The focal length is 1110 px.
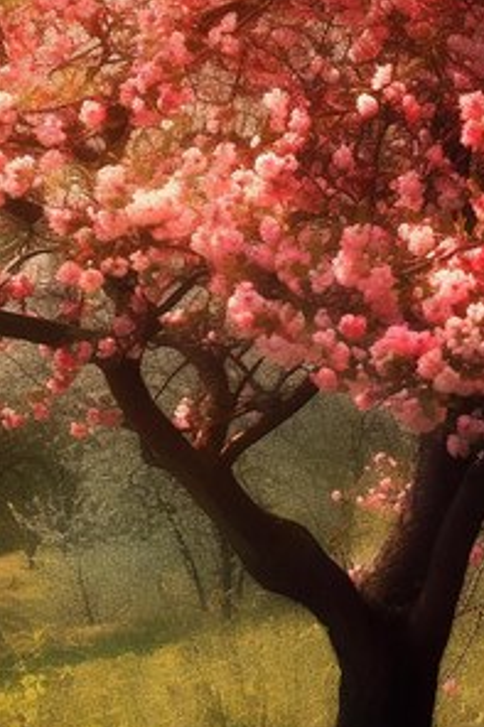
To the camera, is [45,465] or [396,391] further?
[45,465]

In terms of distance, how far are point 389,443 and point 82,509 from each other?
25.2 feet

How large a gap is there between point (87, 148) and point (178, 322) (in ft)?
4.31

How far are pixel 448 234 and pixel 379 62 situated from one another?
1593 millimetres

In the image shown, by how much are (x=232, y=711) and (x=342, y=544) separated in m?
4.99

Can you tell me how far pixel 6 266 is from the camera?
8215 millimetres

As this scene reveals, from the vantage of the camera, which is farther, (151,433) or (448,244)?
(151,433)

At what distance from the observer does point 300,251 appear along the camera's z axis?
4.65 metres

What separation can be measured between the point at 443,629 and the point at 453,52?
356 cm

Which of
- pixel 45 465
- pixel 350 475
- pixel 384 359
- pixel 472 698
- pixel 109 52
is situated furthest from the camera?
pixel 45 465

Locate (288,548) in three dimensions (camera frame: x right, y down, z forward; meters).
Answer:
(0.30, 1.17, 7.01)

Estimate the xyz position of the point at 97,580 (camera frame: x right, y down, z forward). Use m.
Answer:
(-3.06, 4.59, 23.51)

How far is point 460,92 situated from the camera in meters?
5.82

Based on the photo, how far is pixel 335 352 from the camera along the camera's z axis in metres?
4.63

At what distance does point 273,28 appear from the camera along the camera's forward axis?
6.71 m

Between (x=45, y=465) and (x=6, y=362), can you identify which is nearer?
(x=6, y=362)

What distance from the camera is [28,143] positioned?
21.0ft

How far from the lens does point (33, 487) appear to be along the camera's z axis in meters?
36.9

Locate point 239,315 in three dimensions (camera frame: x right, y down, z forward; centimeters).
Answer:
(-1, -20, 450)

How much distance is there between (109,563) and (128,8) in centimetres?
1788

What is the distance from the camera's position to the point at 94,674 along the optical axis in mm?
14248

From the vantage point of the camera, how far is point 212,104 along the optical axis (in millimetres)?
7009

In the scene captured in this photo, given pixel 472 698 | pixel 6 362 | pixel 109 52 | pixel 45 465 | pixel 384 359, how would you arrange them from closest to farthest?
pixel 384 359, pixel 109 52, pixel 472 698, pixel 6 362, pixel 45 465
